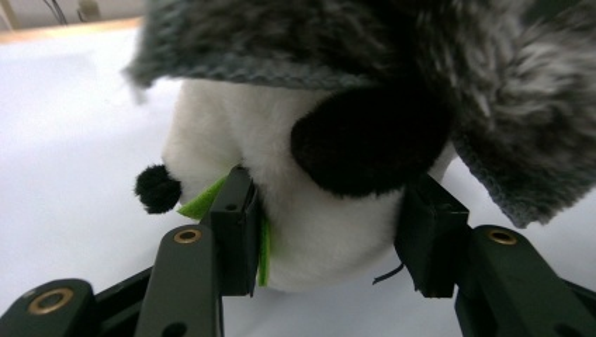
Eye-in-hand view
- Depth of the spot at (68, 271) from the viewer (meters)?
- Looks like 0.153 m.
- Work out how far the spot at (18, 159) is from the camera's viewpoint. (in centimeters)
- That's 19.0 cm.
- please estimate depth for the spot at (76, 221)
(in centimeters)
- About 17.1 cm.
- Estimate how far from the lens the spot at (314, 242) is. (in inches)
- Estimated at 3.4 in.
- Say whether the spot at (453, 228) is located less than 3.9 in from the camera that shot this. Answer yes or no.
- yes
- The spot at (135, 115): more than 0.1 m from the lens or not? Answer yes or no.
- yes
